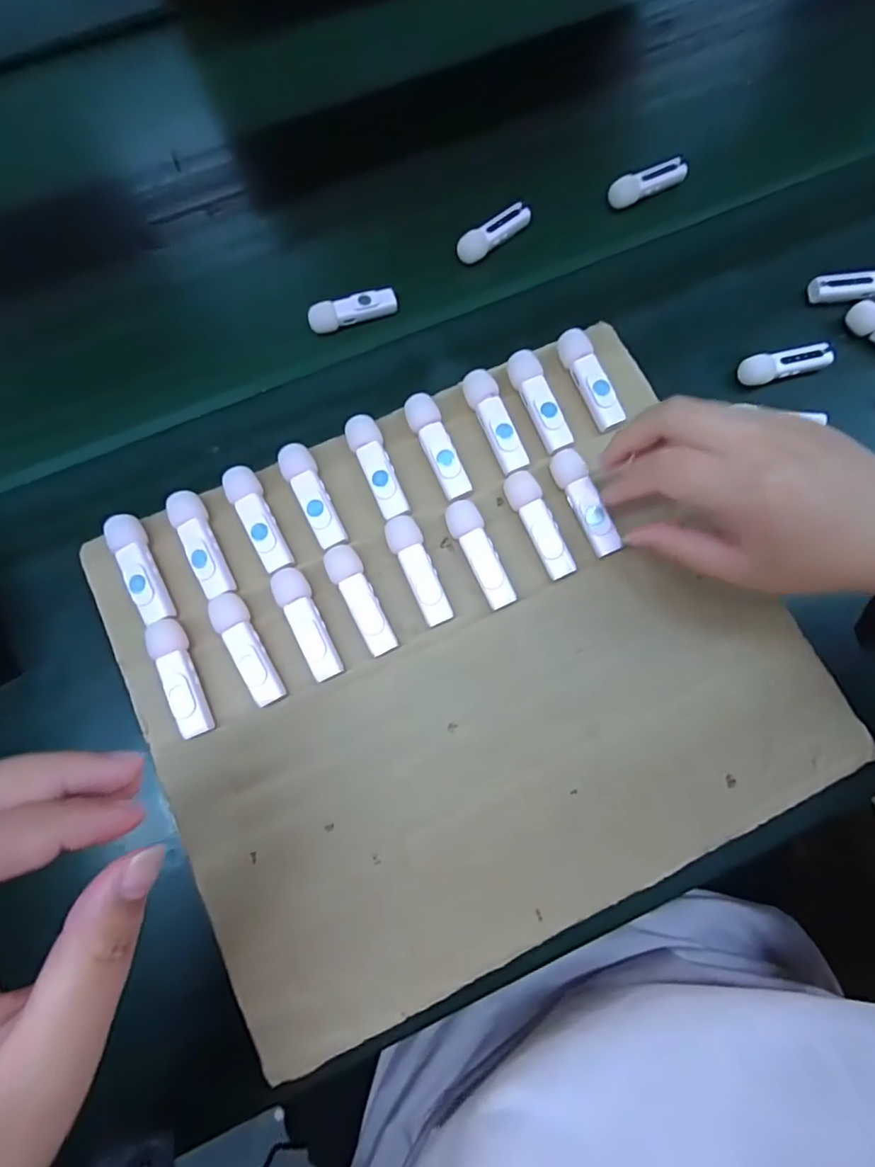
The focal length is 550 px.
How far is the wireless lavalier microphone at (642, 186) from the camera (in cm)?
42.5
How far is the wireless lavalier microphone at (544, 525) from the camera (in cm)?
31.4
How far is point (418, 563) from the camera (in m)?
0.298
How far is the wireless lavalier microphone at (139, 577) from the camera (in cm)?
30.3
